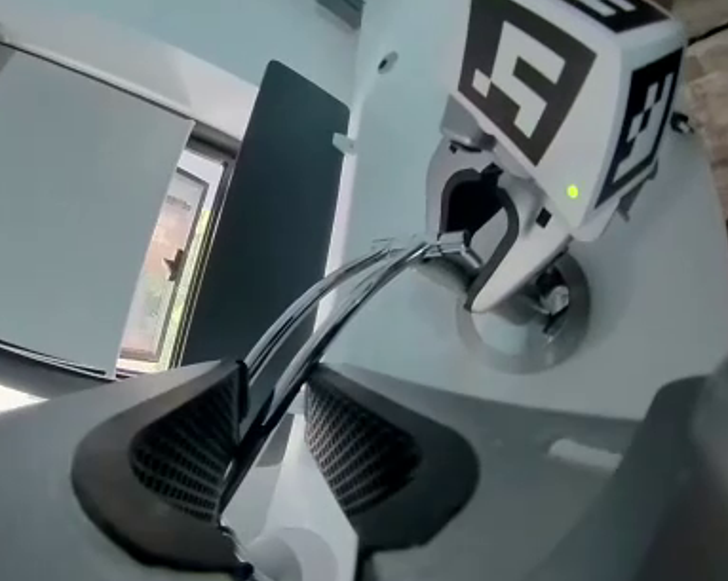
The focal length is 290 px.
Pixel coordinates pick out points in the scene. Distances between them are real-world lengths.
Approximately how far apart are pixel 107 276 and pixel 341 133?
2.096 ft

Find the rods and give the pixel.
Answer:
[341, 316]

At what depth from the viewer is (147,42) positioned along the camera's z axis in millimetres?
343

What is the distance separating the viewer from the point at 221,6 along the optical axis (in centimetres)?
43.9

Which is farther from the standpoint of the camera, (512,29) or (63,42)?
(63,42)

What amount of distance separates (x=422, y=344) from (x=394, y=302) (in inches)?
3.34

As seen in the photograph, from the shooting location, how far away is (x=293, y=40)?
1.968 feet

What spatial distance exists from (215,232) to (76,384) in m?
0.498

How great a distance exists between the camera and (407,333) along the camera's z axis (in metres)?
0.457

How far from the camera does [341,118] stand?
0.592 m

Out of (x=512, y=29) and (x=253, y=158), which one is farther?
(x=253, y=158)

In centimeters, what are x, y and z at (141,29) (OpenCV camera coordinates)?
(-43.8, -54.1, 31.5)

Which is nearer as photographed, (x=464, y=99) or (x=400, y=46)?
(x=464, y=99)

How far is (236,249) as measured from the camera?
1.440 ft

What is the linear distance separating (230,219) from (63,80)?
633 mm

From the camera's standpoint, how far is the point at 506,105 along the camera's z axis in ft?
0.302

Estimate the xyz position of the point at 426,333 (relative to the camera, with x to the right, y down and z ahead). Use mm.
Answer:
(90, 62, 434)

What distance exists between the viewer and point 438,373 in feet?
1.346
